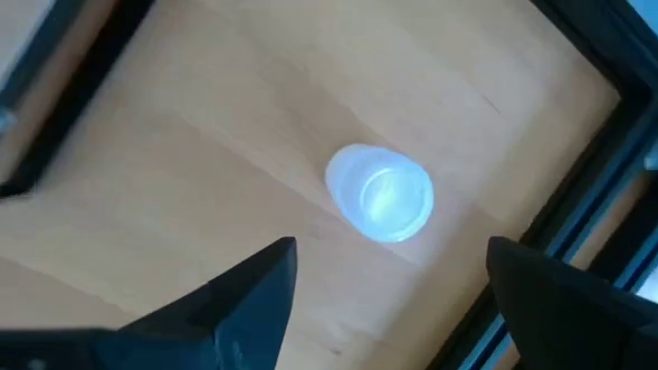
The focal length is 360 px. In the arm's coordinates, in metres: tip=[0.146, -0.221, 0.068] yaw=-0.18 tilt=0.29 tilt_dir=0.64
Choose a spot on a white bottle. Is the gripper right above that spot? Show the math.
White bottle: at (378, 183)
Spot straight below the gripper: (373, 240)
Error right in the picture ~ 0.001 m
Error up in the picture ~ 0.021 m
Picture right, in the arm's axes = (cos(yaw), sin(yaw)) = (cos(-0.18), sin(-0.18)) = (0.984, -0.179)
Picture up, in the arm's axes = (-sin(yaw), cos(yaw)) = (0.179, 0.984)
Move = error right * picture right + error up * picture up = 0.001 * (0.984, -0.179) + 0.021 * (0.179, 0.984) = (0.005, 0.020) m
Goal = tip + move = (0.146, -0.221) + (0.005, 0.020) = (0.151, -0.201) m
Length of the move = sqrt(0.005**2 + 0.020**2) = 0.021 m
Lined up (within 0.02 m)? 0.021 >= 0.02, so no
